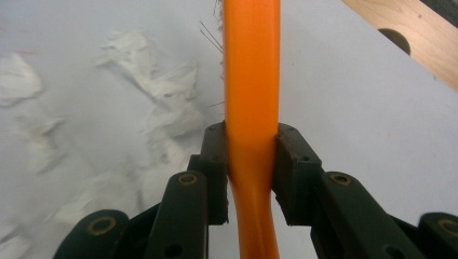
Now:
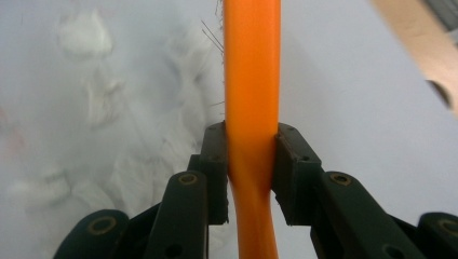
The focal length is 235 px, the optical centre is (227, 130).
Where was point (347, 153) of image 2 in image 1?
[311, 125]
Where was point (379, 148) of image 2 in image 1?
[344, 110]
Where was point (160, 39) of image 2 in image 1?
[90, 63]
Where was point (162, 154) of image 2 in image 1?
[118, 180]
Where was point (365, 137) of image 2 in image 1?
[326, 103]
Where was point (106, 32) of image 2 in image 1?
[32, 72]
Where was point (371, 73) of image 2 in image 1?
[317, 37]
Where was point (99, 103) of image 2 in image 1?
[42, 146]
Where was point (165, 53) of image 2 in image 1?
[99, 76]
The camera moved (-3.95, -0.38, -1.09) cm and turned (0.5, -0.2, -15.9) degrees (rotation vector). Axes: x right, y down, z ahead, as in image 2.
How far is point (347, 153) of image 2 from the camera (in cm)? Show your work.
In image 1: (311, 125)
Lens distortion: small
Corrected for the turn = (311, 125) rotated by (-0.5, 0.2, 15.9) degrees = (310, 150)
Shift in x = 310 - 347 = -37 px
Pixels from centre = 310 - 227 = 83 px
Depth = (focal length * move right - pixels from centre * move ahead) / shift = (235 * (-3.95) - 83 * (-1.09)) / (-37) = (-928.25 - (-90.47)) / (-37) = -837.78 / (-37) = 22.6 cm
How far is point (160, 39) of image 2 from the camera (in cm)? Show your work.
In image 1: (90, 63)
Lens distortion: small
Corrected for the turn = (90, 63) rotated by (-0.5, 0.2, 15.9) degrees = (115, 31)
Shift in x = 115 - 160 = -45 px
Pixels from centre = 115 - 227 = -112 px
Depth = (focal length * move right - pixels from centre * move ahead) / shift = (235 * (-3.95) - (-112) * (-1.09)) / (-45) = (-928.25 - 122.08) / (-45) = -1050.33 / (-45) = 23.3 cm
